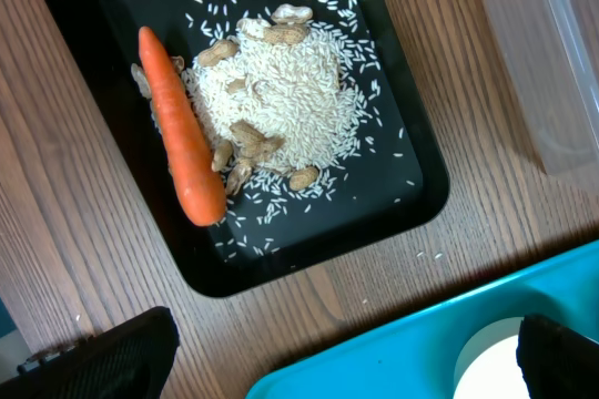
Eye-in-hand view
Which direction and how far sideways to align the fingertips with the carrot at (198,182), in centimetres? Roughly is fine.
Left: 10 centimetres
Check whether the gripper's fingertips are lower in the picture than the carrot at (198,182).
Yes
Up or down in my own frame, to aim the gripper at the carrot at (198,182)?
Down
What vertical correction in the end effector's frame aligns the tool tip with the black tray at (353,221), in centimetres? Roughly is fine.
Down: 6 centimetres
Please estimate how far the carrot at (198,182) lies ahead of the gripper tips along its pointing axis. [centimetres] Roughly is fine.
~15 centimetres
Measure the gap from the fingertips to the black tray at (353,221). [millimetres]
~174 millimetres
